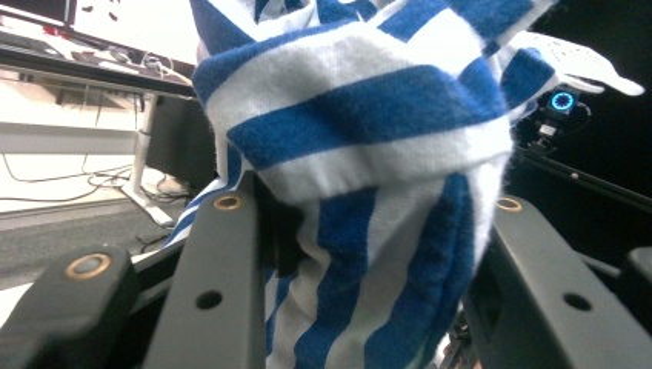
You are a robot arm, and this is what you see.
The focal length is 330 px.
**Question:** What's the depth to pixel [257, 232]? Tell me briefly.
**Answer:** The distance from the camera to pixel [257, 232] is 71 millimetres.

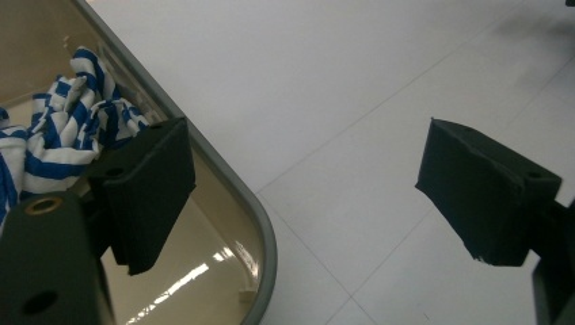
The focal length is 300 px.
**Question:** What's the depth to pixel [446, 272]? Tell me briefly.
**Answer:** The distance from the camera to pixel [446, 272] is 195 millimetres.

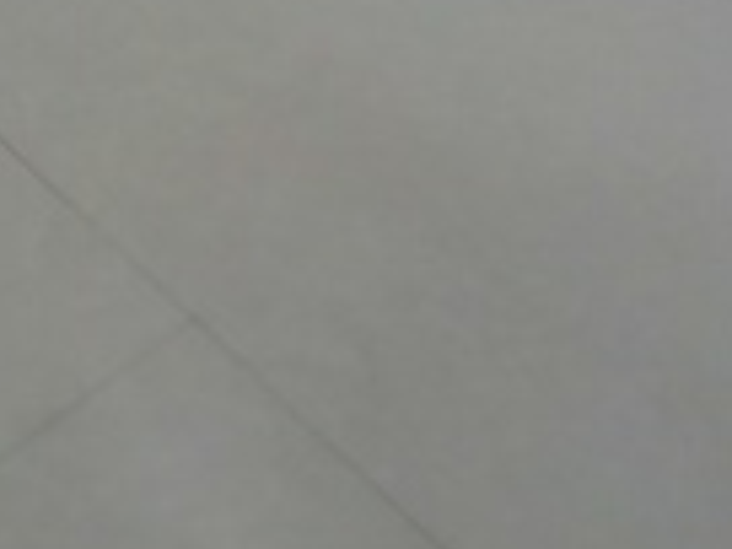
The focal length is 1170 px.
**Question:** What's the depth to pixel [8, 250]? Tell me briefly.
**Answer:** The distance from the camera to pixel [8, 250] is 173 millimetres.

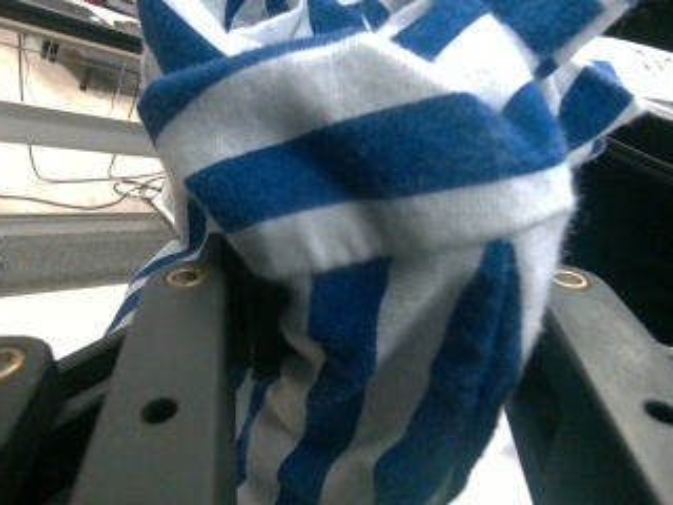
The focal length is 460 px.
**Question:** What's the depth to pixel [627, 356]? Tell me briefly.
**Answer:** The distance from the camera to pixel [627, 356] is 62 millimetres.

